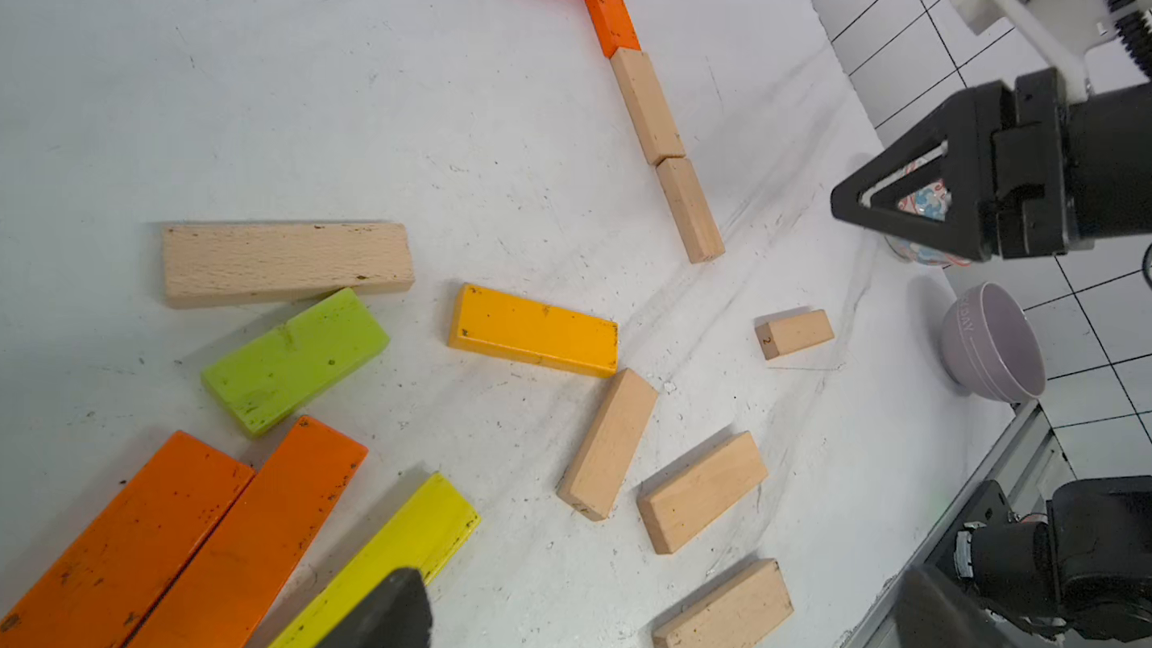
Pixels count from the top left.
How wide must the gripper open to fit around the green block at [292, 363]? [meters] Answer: 0.030 meters
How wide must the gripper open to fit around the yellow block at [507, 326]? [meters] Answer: 0.030 meters
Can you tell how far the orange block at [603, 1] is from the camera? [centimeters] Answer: 42.2 centimeters
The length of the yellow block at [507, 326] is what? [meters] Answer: 0.090 meters
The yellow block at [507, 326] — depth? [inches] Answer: 10.9 inches
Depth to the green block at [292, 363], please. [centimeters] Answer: 21.8 centimeters
